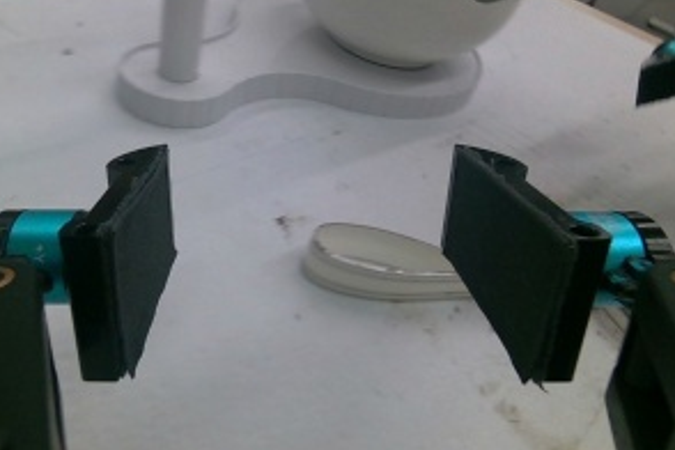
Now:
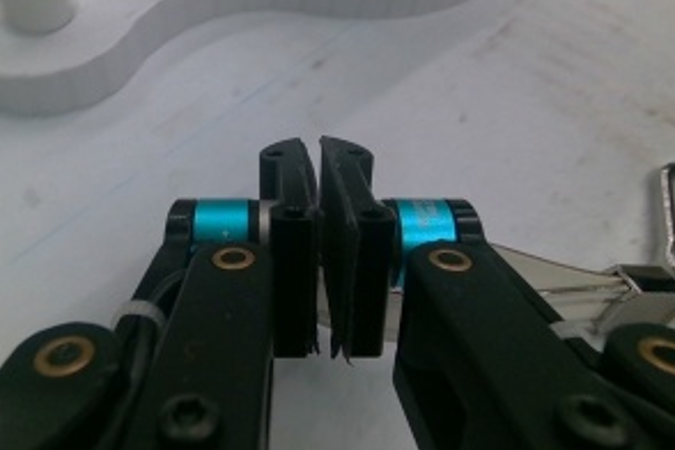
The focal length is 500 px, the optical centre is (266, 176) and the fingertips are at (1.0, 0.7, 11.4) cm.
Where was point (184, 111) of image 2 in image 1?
[253, 140]
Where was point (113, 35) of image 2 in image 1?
[220, 90]
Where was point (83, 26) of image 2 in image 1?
[202, 83]
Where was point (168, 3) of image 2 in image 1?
[253, 81]
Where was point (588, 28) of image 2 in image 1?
[514, 145]
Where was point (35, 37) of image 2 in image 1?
[175, 83]
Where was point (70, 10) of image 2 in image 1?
[196, 74]
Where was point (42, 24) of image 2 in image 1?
[181, 76]
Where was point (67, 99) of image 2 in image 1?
[187, 119]
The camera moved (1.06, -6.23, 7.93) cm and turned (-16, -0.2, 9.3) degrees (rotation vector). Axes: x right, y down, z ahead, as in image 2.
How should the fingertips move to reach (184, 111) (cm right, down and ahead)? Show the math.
Same point in image 1: (253, 140)
Lens distortion: small
Without the rotation = (253, 140) rotated by (16, 0.2, -9.3) degrees = (236, -4)
Parallax in y = -4 - 111 = -115 px
Pixels from centre = -4 - 176 = -180 px
Depth = (focal length * move down - pixels from centre * move ahead) / parallax = (500 * (-6.23) - (-180) * 7.93) / (-115) = (-3115 - (-1427.4)) / (-115) = -1687.6 / (-115) = 14.7 cm
Right of the camera = (x - centre x) * depth / focal length = (184 - 266) * 14.7 / 500 = -2.4 cm
Down from the camera = (y - centre y) * depth / focal length = (111 - 176) * 14.7 / 500 = -1.9 cm
Offset = (right, down, depth) - fingertips = (-2.4, -1.9, 14.7) - (1.0, 0.7, 11.4) = (-3.4, -2.6, 3.3) cm
Would closing now pinch that exact spot? no
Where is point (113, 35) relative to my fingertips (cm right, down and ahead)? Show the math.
Same point in image 1: (220, 90)
Lens distortion: small
Without the rotation = (220, 90) rotated by (16, 0.2, -9.3) degrees = (191, -55)
Parallax in y = -55 - 35 = -90 px
Pixels from centre = -55 - 176 = -231 px
Depth = (focal length * move down - pixels from centre * move ahead) / parallax = (500 * (-6.23) - (-231) * 7.93) / (-90) = (-3115 - (-1831.83)) / (-90) = -1283.17 / (-90) = 14.3 cm
Right of the camera = (x - centre x) * depth / focal length = (113 - 266) * 14.3 / 500 = -4.4 cm
Down from the camera = (y - centre y) * depth / focal length = (35 - 176) * 14.3 / 500 = -4.0 cm
Offset = (right, down, depth) - fingertips = (-4.4, -4.0, 14.3) - (1.0, 0.7, 11.4) = (-5.4, -4.7, 2.9) cm
Would closing now pinch that exact spot? no
